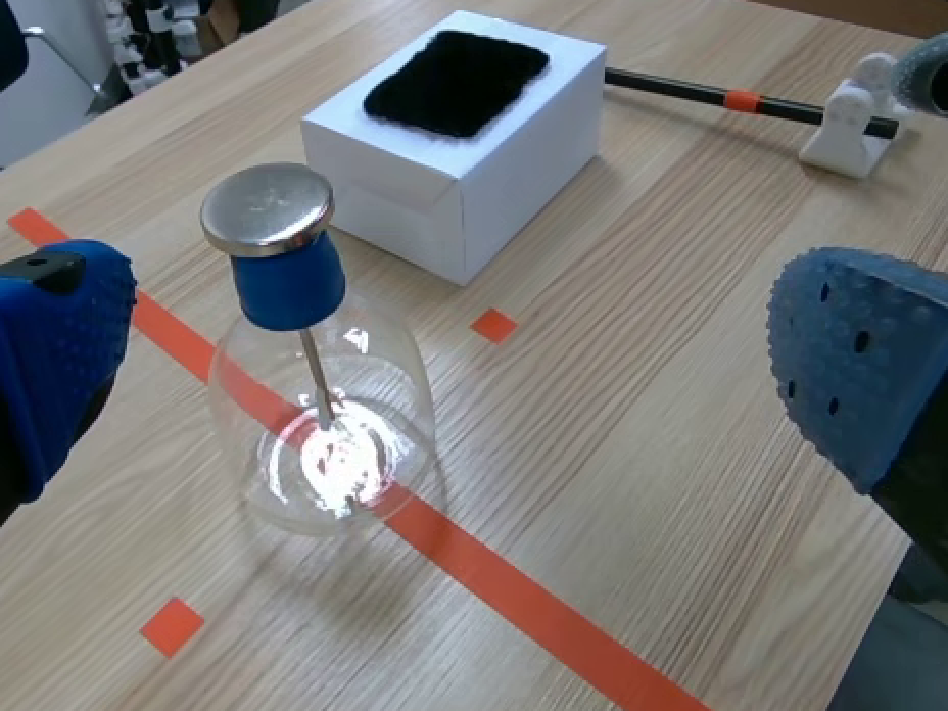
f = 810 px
Would a 6 centimeters slot accommodate the blue stopper located at column 293, row 291 widthwise?
yes
Which sits in front relative to the camera, the small white holder located at column 838, row 148 or the blue stopper located at column 293, row 291?
the blue stopper
I'd like the distance from the camera to the rod located at column 750, row 103.
~51.0 centimeters
